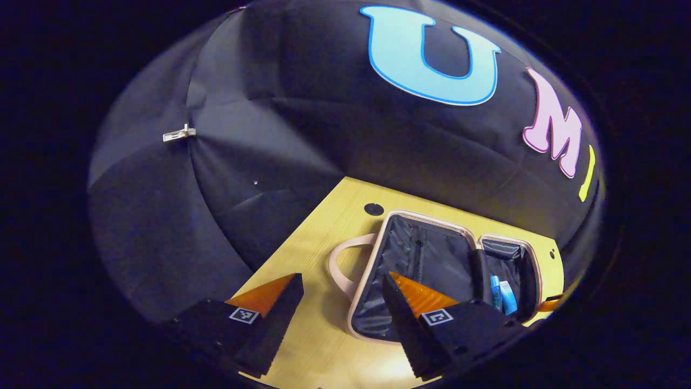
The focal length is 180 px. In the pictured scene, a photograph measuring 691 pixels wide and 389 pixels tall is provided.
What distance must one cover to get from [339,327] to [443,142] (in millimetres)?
449

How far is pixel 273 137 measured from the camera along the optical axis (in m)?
0.409

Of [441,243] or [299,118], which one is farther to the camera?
[299,118]

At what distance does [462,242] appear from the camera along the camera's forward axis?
31.1cm

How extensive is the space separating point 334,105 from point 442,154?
27.5 cm

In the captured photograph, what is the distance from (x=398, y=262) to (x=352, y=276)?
0.088 metres

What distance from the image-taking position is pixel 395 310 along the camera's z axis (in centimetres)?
9.9

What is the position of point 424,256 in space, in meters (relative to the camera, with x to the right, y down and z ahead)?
(0.139, 0.124, 0.286)

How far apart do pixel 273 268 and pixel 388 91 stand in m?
0.442

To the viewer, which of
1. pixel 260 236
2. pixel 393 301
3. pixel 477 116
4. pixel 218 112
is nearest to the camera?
pixel 393 301

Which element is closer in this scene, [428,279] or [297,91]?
[428,279]

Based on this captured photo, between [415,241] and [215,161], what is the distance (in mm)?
549

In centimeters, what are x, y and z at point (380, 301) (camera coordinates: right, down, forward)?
(4.6, 17.2, 21.1)

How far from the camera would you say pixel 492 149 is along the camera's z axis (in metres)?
0.279

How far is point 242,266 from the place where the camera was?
0.457 meters

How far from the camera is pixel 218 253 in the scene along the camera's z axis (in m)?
0.404

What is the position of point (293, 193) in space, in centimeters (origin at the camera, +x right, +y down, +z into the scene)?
(-17.6, -1.6, 53.9)

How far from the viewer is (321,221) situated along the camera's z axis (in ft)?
1.324

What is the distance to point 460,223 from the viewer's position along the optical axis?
0.431 metres

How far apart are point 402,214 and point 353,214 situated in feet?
0.412

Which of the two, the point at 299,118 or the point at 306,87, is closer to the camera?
the point at 306,87

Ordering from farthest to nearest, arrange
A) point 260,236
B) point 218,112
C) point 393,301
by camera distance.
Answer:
1. point 260,236
2. point 218,112
3. point 393,301

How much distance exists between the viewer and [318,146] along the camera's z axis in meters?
0.444
